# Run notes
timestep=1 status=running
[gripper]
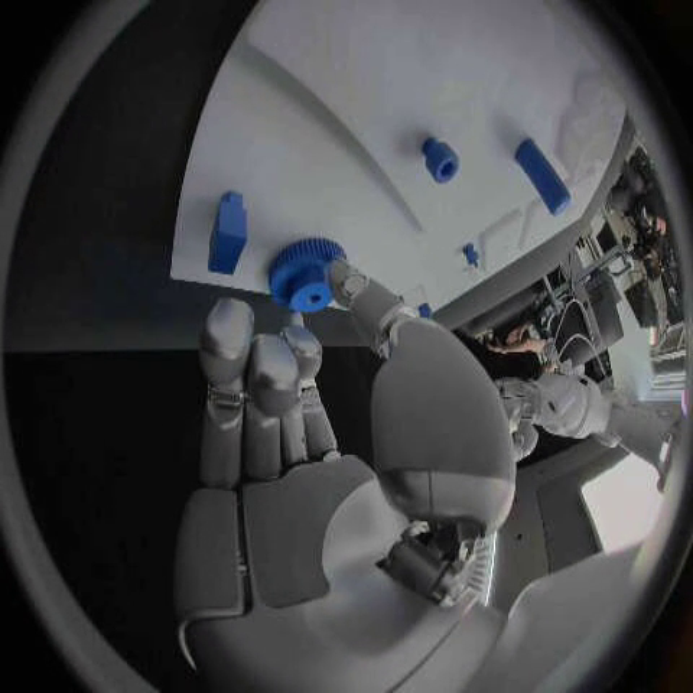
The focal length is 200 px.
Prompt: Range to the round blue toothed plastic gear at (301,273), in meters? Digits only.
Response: 0.123

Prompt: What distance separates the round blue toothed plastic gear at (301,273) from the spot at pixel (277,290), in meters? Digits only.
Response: 0.021

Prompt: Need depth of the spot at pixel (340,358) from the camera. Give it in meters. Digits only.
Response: 0.843

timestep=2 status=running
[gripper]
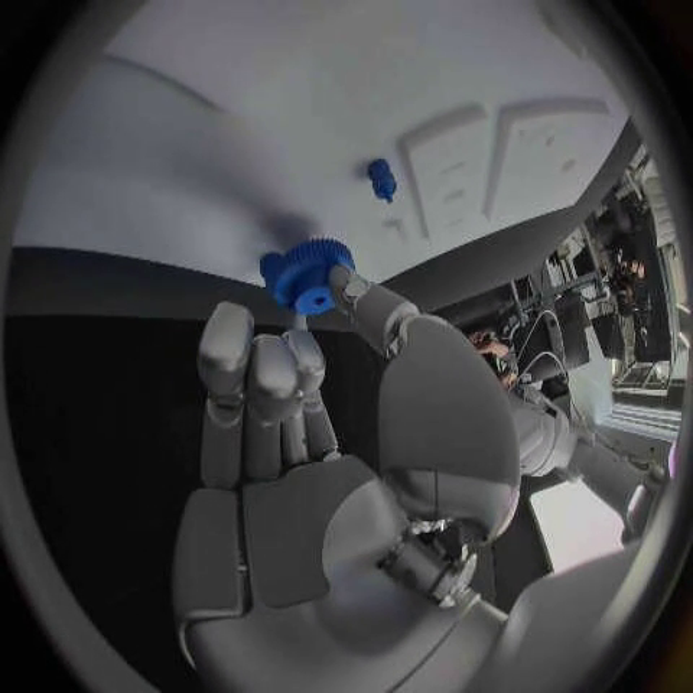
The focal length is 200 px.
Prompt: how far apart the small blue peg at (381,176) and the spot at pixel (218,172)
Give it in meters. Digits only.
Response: 0.086

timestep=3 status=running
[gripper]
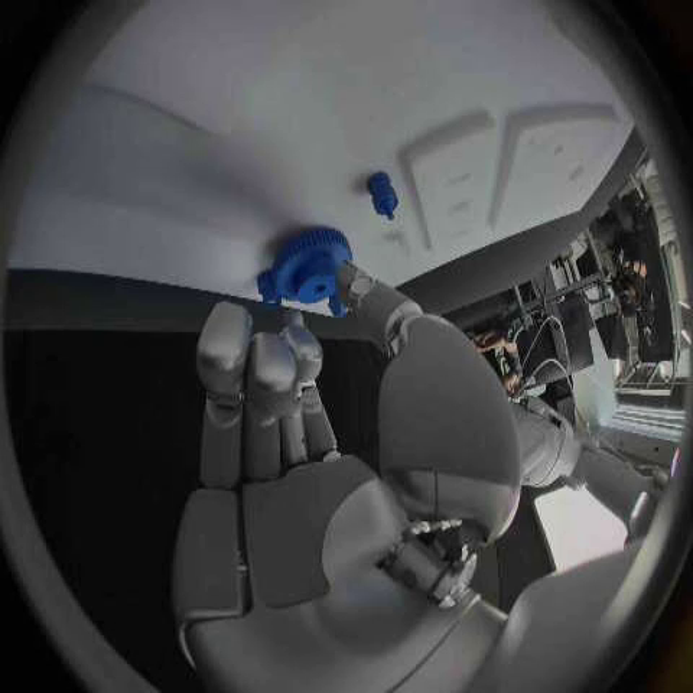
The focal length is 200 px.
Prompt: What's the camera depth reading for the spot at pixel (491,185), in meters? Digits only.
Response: 0.095

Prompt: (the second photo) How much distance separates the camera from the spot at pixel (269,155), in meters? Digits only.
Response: 0.074

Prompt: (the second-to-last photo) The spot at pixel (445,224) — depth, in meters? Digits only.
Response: 0.152

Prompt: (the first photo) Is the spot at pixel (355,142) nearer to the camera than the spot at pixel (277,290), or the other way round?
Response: spot at pixel (355,142)

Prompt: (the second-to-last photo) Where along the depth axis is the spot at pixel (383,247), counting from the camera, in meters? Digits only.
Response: 0.185

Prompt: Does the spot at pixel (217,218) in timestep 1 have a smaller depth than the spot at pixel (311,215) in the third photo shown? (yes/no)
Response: Yes.

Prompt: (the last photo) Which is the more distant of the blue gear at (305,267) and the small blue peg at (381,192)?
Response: blue gear

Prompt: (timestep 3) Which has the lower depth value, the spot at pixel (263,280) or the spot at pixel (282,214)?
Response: spot at pixel (282,214)

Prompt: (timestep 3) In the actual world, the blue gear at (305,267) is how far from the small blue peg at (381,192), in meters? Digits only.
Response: 0.062

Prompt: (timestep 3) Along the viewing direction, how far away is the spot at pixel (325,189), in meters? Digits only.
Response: 0.092

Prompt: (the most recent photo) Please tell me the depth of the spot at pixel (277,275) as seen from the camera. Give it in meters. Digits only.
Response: 0.125

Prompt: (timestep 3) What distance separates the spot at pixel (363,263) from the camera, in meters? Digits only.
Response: 0.177

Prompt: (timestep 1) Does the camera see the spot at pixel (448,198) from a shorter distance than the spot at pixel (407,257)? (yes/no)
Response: Yes.

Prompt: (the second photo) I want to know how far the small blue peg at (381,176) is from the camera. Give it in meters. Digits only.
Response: 0.091

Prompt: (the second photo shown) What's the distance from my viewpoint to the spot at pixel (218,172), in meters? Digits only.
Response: 0.071

